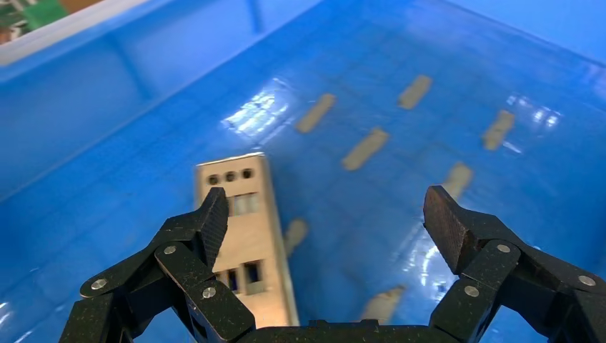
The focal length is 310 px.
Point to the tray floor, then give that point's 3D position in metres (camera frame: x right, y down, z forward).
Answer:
(429, 42), at (0.131, -0.138, 0.321)

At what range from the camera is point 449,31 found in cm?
32.8

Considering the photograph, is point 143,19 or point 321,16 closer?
point 143,19

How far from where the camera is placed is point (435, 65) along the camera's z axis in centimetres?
30.3

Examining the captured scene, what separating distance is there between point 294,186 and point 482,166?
0.482 ft

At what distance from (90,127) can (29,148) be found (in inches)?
1.57

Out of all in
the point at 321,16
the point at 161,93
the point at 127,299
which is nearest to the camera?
the point at 127,299

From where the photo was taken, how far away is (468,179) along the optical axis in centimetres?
23.5

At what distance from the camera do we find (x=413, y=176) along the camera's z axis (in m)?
0.237

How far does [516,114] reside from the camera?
0.876ft

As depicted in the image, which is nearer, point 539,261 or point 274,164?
point 539,261

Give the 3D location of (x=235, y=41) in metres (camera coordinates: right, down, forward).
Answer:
(-0.066, -0.130, 0.299)

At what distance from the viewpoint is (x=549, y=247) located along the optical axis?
0.205 m

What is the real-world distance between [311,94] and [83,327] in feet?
0.790

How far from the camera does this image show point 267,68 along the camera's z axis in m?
0.298

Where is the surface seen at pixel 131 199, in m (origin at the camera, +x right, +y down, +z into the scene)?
(-0.124, 0.017, 0.223)

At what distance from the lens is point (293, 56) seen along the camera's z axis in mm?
309

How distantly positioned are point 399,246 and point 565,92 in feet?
0.727

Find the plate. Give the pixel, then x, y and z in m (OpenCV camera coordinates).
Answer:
(251, 235), at (-0.032, 0.036, 0.188)
